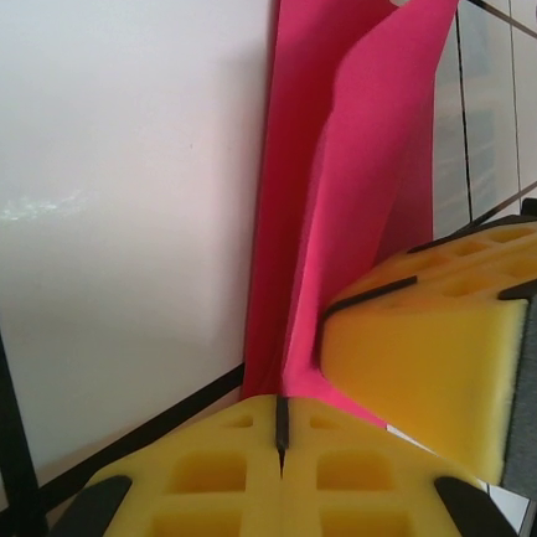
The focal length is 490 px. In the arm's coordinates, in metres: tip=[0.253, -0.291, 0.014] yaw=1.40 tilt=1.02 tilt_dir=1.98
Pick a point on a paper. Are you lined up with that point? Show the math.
Paper: pixel (352, 128)
Spot straight below the gripper: (245, 411)
Offset right in the image ≈ 0.025 m
Offset up in the image ≈ 0.062 m
Image right, in the arm's axes = (cos(yaw), sin(yaw)) = (cos(1.40), sin(1.40)) = (0.170, 0.985)
Image up, in the arm's axes = (-sin(yaw), cos(yaw)) = (-0.985, 0.170)
Move = offset right · image right + offset up · image up = 0.025 · (0.170, 0.985) + 0.062 · (-0.985, 0.170) = (-0.057, 0.035) m
Target = tip + move = (0.253, -0.291) + (-0.057, 0.035) = (0.196, -0.256) m
Length of the move = √((-0.057)² + 0.035²) = 0.067 m
Lined up (within 0.02 m)? 0.067 ≥ 0.02, so no
